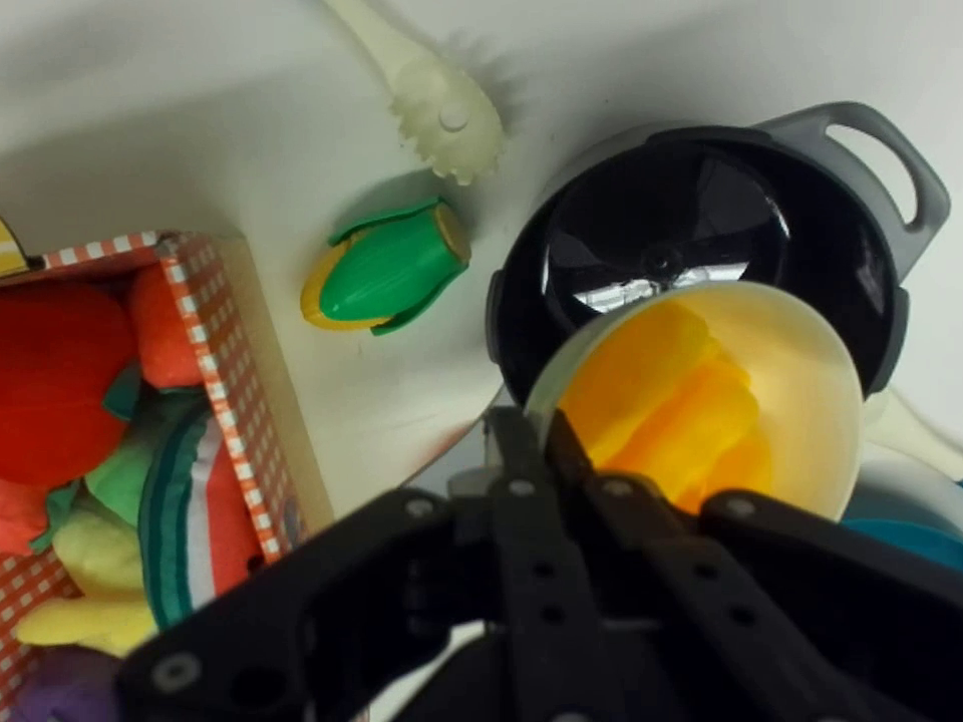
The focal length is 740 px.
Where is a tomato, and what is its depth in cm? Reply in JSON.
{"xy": [18, 375], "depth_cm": 26.6}
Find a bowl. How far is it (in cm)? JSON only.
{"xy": [809, 401], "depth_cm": 18.8}
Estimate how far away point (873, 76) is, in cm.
26.3
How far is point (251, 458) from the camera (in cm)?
27.5
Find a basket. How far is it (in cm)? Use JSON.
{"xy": [234, 372], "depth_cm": 27.6}
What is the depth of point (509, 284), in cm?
24.8
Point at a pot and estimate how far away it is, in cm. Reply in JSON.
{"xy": [665, 215], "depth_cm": 28.8}
